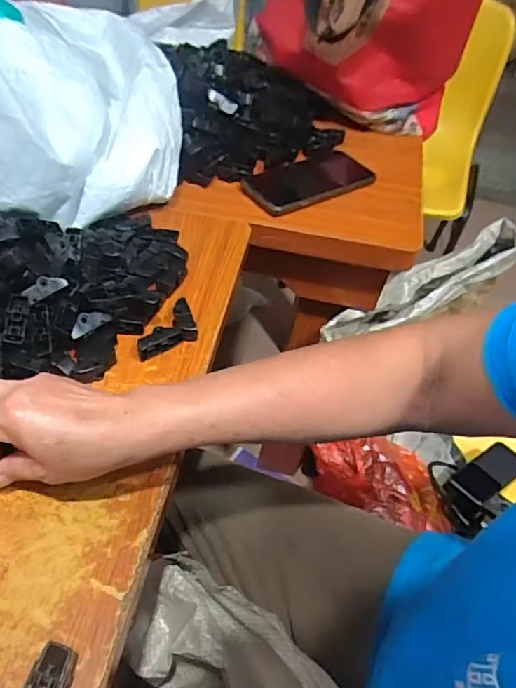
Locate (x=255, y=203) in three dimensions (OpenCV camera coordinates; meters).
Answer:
(-0.010, -0.167, 0.680)

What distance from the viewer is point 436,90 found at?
88.2 cm

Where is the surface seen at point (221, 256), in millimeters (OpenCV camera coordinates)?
(-47, -95, 611)

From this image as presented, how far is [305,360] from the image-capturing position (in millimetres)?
385

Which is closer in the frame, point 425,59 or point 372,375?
point 372,375

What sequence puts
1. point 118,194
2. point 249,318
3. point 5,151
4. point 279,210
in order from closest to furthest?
point 5,151
point 118,194
point 279,210
point 249,318

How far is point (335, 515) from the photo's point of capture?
52.3 cm

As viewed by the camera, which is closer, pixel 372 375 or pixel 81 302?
pixel 372 375

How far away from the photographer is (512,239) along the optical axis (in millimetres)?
834

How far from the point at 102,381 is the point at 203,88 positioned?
0.489 m

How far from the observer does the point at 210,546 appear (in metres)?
0.510

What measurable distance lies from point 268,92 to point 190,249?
13.03 inches

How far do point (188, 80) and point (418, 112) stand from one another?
350mm

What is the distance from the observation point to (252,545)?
0.507 meters

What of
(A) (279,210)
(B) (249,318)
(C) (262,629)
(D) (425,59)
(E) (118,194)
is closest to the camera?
(C) (262,629)

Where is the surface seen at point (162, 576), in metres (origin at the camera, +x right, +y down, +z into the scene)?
(-0.091, 0.220, 0.459)

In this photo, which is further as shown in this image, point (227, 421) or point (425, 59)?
point (425, 59)

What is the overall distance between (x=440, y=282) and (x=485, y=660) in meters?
0.624

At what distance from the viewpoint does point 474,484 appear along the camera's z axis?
2.402ft

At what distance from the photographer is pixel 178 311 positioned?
0.512m

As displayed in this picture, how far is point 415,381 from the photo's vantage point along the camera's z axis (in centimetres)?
37.9

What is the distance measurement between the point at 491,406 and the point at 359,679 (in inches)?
9.71

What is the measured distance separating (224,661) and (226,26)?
1158 mm
